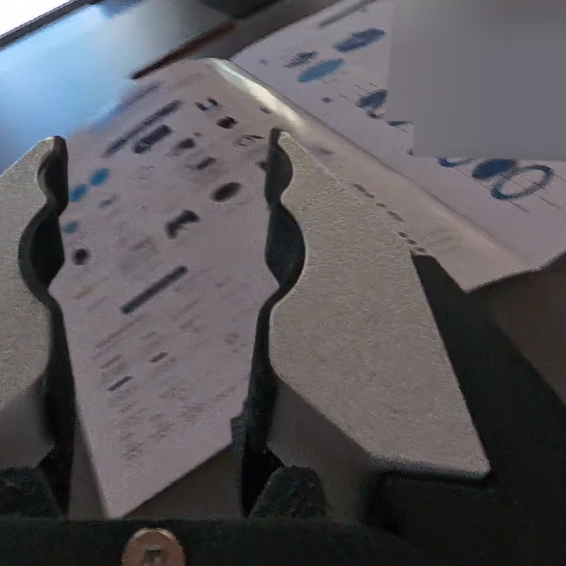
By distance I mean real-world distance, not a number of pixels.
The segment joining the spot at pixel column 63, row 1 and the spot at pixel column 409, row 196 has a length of 361.3 cm.
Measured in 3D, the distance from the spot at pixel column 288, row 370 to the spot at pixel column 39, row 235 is 5.1 cm.
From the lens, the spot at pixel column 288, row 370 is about 7.7 cm away.
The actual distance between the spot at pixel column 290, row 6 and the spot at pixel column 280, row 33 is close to 5.1 cm.
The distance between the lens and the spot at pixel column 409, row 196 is 28.9 cm.
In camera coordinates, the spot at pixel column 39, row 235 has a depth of 9.3 cm.
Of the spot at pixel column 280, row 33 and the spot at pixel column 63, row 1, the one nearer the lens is the spot at pixel column 280, row 33.
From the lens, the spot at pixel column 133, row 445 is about 23.2 cm away.
